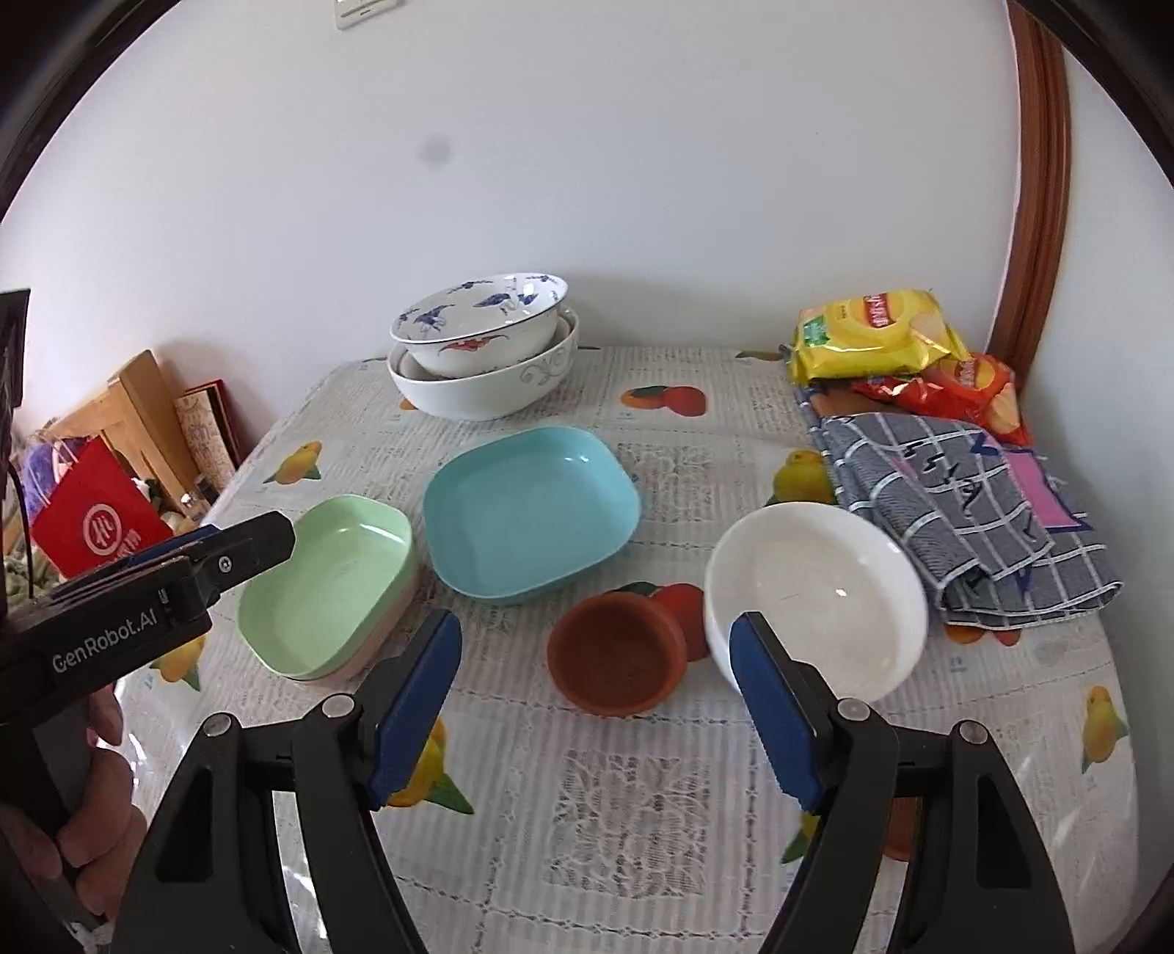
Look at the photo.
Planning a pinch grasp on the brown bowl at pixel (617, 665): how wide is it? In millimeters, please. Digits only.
72
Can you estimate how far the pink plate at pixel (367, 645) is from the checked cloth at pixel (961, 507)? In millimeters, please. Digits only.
424
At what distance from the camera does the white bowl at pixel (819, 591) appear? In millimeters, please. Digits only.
239
